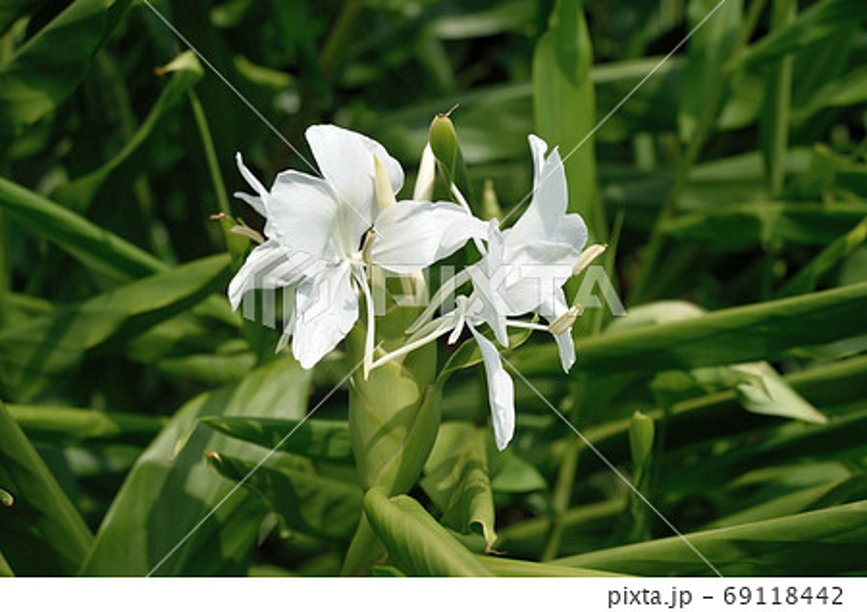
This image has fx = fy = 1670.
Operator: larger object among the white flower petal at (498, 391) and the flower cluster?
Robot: The flower cluster
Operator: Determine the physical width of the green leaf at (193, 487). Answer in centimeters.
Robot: About 7 centimetres
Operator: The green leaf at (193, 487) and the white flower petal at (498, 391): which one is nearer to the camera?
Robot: The white flower petal
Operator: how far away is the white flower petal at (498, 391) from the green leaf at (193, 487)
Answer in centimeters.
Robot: About 21 centimetres
